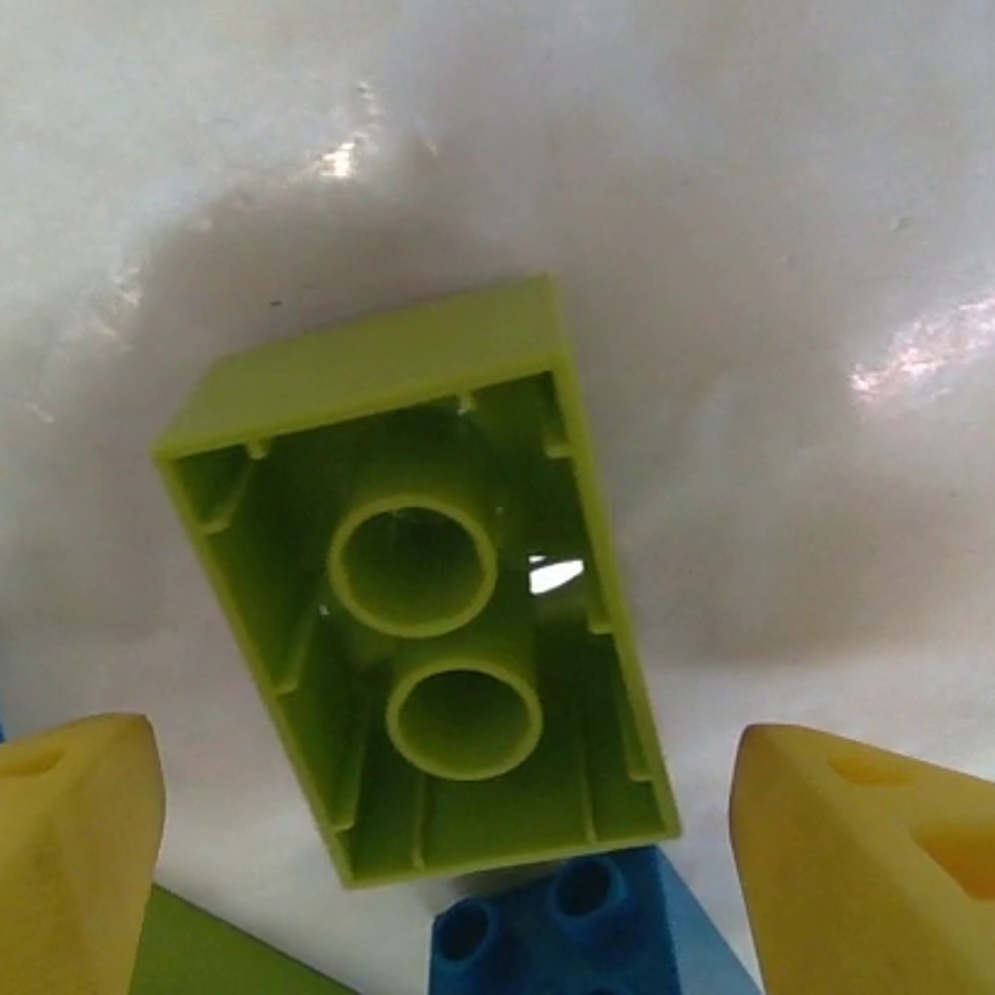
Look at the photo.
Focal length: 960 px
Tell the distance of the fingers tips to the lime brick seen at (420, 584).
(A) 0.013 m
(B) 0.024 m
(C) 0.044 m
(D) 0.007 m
(B) 0.024 m
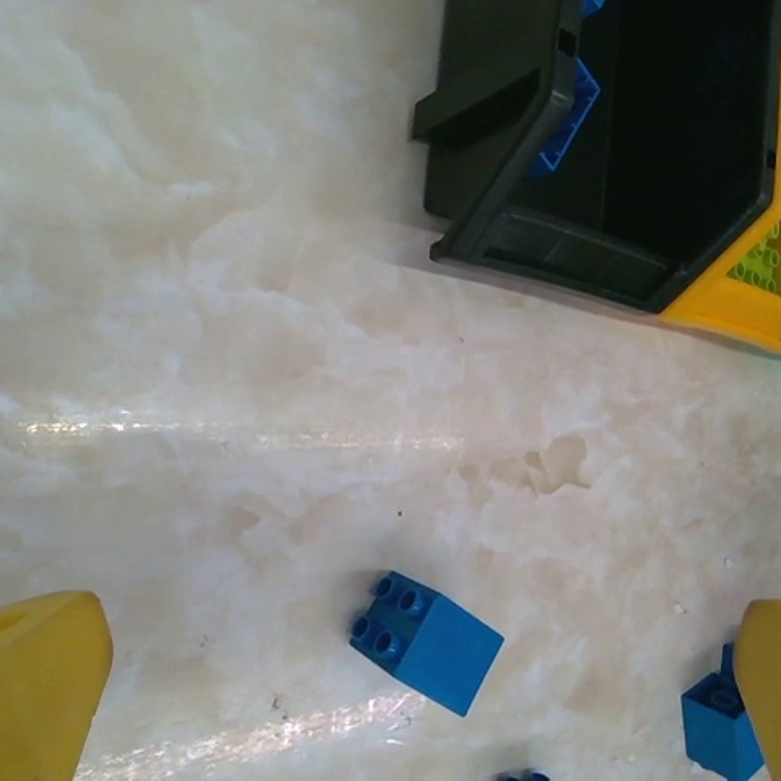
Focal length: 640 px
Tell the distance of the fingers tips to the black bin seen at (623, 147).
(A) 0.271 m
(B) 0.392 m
(A) 0.271 m
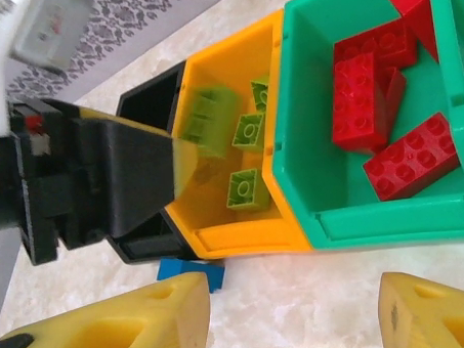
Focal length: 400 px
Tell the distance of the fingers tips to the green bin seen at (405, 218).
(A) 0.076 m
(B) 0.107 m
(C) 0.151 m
(C) 0.151 m
